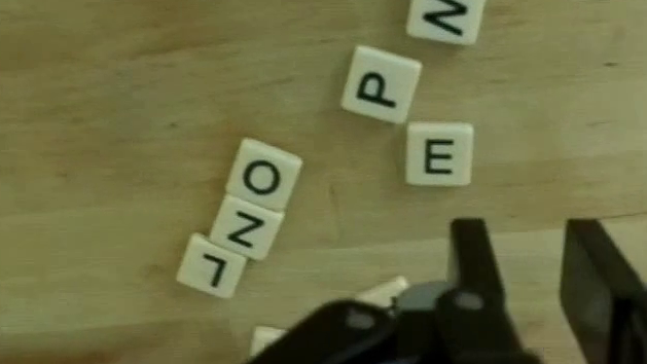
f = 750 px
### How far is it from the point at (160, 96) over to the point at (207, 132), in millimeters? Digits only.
16

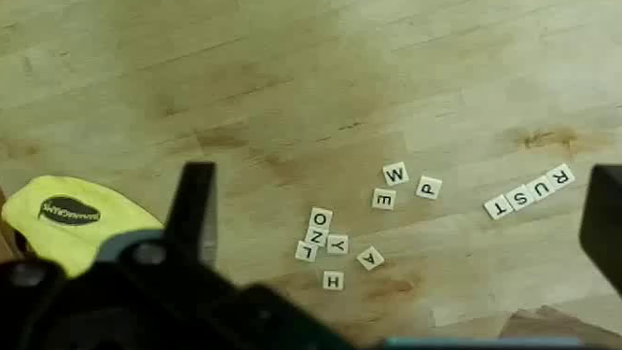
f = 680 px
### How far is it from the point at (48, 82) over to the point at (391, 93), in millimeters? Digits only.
298

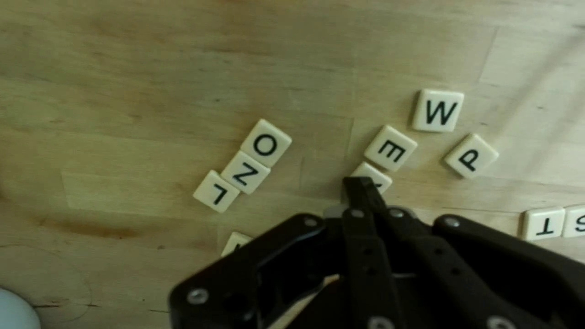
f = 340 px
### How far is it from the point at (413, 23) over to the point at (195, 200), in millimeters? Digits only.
135

